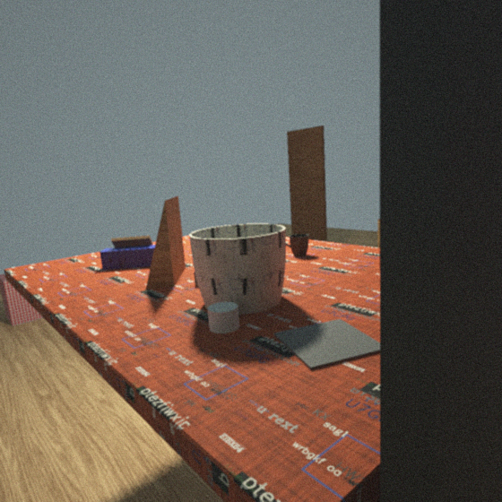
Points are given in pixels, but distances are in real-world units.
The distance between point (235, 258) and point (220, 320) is 0.09 metres.
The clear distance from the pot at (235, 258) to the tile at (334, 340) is 0.08 metres.
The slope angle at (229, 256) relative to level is 88 deg.
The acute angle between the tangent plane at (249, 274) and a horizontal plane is 84 deg.
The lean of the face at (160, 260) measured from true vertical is 0 deg.
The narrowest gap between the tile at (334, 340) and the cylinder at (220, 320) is 0.05 metres.
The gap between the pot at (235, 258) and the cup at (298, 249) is 0.23 metres.
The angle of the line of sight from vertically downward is 78 deg.
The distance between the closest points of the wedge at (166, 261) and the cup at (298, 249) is 0.24 metres.
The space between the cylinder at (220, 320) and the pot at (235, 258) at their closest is 0.02 metres.
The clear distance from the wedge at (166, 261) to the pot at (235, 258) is 0.09 metres.
